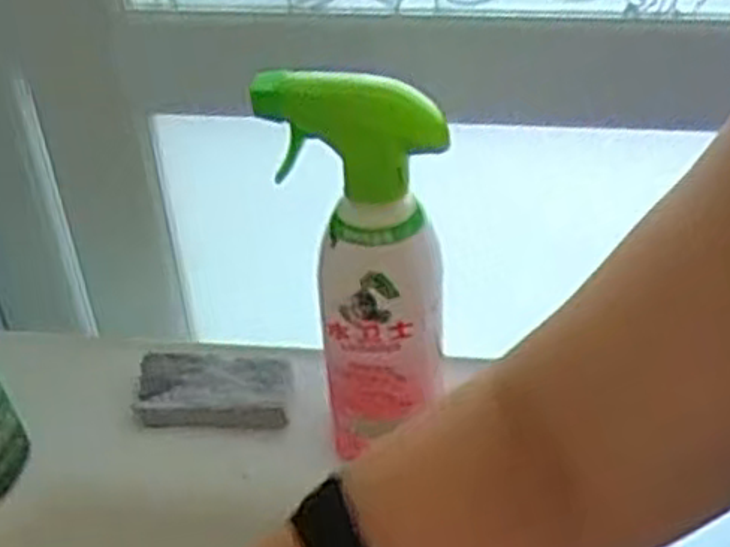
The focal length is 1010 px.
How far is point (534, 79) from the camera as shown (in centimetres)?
60.7

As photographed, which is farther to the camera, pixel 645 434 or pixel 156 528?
pixel 156 528

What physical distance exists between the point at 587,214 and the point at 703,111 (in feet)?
0.304

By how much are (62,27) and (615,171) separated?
38.9cm

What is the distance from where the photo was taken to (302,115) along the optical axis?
478 mm

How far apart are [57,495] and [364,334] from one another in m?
0.207

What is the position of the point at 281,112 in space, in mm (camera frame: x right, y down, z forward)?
(-39, -75, 480)

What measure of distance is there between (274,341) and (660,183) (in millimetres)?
265

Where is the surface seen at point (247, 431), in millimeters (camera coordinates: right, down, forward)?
(-70, 95, 602)

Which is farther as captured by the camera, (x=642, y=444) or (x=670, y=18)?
(x=670, y=18)

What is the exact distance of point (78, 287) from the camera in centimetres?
80.9

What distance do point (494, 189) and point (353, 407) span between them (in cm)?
17.0

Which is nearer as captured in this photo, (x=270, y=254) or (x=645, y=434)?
(x=645, y=434)

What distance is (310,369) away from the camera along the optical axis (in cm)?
63.4

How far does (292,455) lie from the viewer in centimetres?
59.3

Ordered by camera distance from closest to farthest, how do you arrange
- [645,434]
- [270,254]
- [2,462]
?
1. [645,434]
2. [2,462]
3. [270,254]

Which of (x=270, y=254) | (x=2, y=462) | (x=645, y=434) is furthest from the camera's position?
(x=270, y=254)

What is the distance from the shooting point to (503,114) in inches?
24.47

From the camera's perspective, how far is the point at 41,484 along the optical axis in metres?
0.576

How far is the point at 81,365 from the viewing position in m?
0.639

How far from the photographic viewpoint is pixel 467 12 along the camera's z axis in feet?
1.946

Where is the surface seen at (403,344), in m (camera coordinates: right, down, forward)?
(0.020, 0.037, 0.526)

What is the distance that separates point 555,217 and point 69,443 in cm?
32.7
